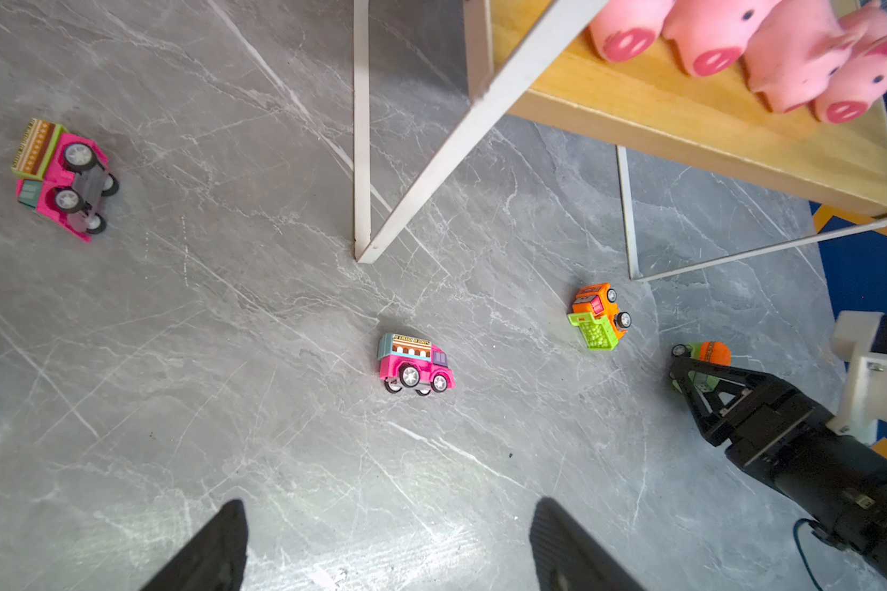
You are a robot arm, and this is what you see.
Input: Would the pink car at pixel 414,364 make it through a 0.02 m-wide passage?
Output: no
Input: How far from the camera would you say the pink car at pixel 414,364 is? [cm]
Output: 23.2 cm
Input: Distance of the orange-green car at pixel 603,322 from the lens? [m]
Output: 0.300 m
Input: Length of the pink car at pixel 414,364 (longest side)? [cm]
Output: 4.6 cm
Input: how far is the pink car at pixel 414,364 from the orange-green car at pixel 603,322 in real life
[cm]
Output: 17.8 cm
